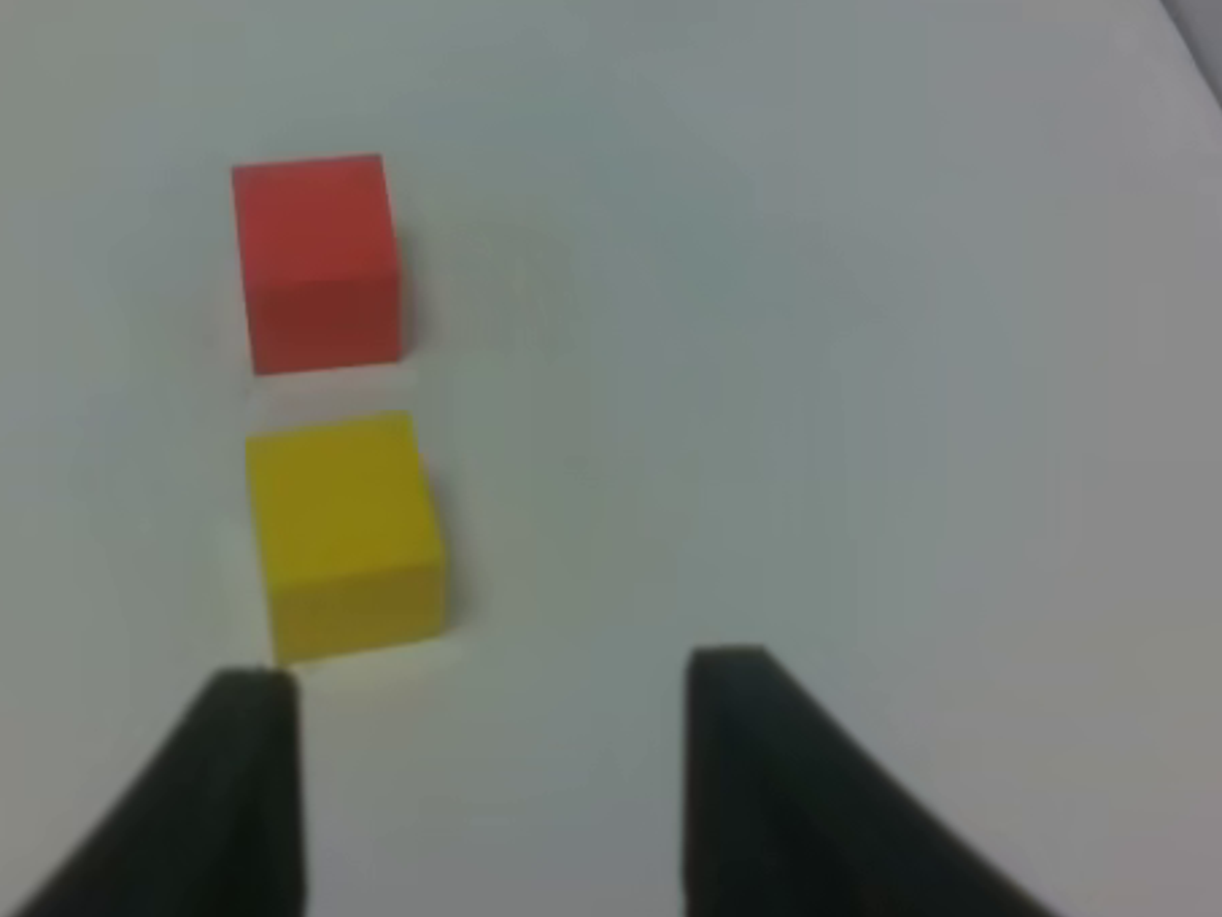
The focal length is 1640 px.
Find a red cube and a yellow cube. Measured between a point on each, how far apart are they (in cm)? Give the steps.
Red cube: pixel (322, 260), depth ~ 41.6 cm
Yellow cube: pixel (343, 535), depth ~ 36.9 cm
Offset in the image plane ~ 6.4 cm
Depth offset = 41.6 - 36.9 = 4.7 cm
Total distance = sqrt(offset in the image plane**2 + depth offset**2) = sqrt(6.4**2 + 4.7**2) = 7.9 cm
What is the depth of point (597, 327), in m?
0.461
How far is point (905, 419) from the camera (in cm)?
44.7
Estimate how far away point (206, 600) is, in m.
0.400
